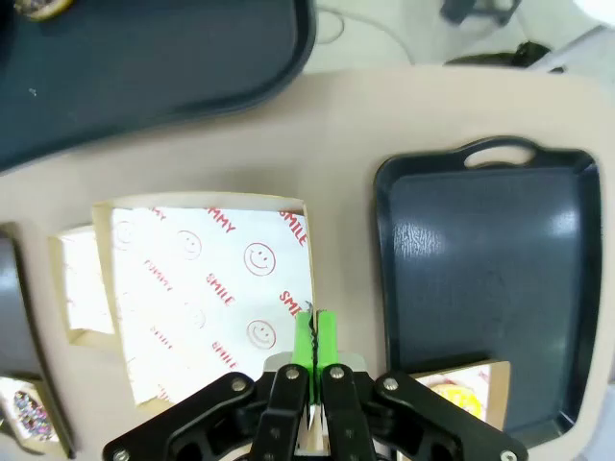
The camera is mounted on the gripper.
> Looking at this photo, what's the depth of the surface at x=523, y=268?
34.7 centimeters.
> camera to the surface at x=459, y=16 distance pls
107.8 centimeters.
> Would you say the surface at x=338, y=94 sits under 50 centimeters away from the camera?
Yes.
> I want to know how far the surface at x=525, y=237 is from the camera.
34.3 centimeters.
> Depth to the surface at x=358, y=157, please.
34.4 centimeters.
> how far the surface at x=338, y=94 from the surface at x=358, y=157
6.8 centimeters.
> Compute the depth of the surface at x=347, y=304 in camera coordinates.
36.3 centimeters.
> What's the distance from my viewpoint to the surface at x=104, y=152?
35.5 centimeters.
